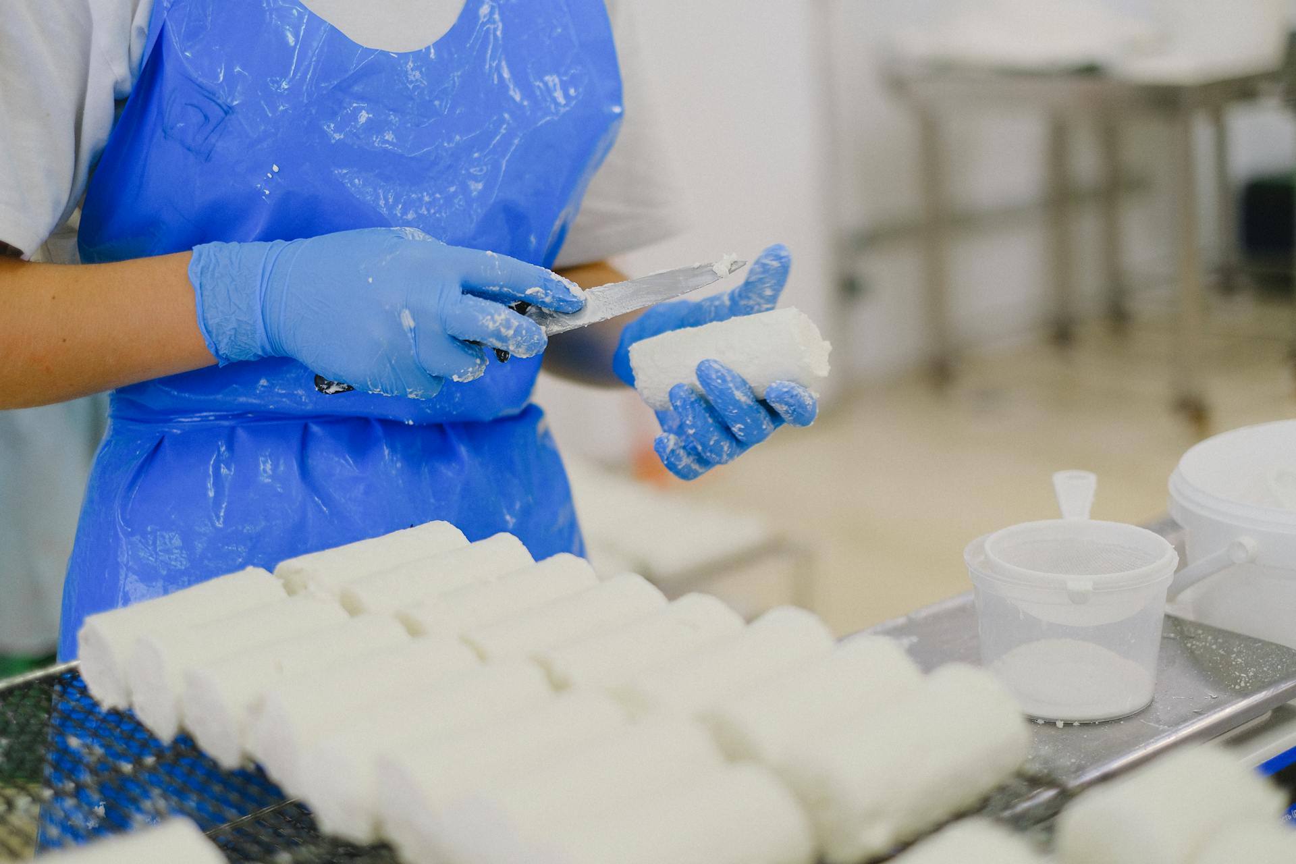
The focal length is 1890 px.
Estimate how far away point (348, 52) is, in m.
0.970
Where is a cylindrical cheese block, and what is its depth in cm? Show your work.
Pixel: (399, 728)
Opposite edges: (308, 803), (532, 663)
Apparent size = √((532 - 308)² + (803 - 663)²) = 264 px
Physical size ≈ 10.4 cm
Distance from the camera = focal length · physical size / apparent size = 1890 · 10.4 / 264 = 74.5 cm
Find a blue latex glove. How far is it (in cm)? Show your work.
Pixel: (372, 306)
Opposite edges: (197, 298), (574, 310)
Apparent size = √((574 - 197)² + (310 - 298)²) = 377 px
Physical size ≈ 18.8 cm
Distance from the camera = focal length · physical size / apparent size = 1890 · 18.8 / 377 = 94.2 cm
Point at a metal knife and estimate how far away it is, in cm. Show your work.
Pixel: (607, 304)
Opposite edges: (315, 386), (743, 262)
Apparent size = √((743 - 315)² + (386 - 262)²) = 446 px
Physical size ≈ 22.4 cm
Distance from the camera = focal length · physical size / apparent size = 1890 · 22.4 / 446 = 94.9 cm
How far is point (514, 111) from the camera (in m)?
1.014
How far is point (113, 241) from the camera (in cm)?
99.5
